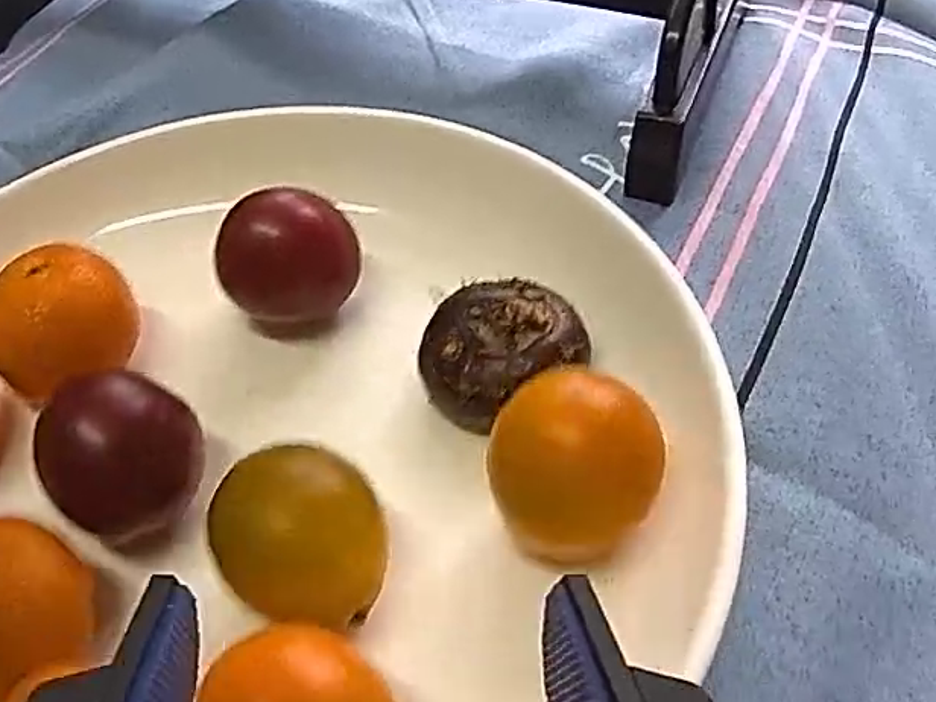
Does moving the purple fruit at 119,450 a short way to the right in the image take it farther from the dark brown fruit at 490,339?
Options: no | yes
no
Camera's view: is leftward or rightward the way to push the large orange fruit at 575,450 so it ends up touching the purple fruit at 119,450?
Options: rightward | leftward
leftward
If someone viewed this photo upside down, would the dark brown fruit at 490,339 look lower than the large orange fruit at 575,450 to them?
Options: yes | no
yes
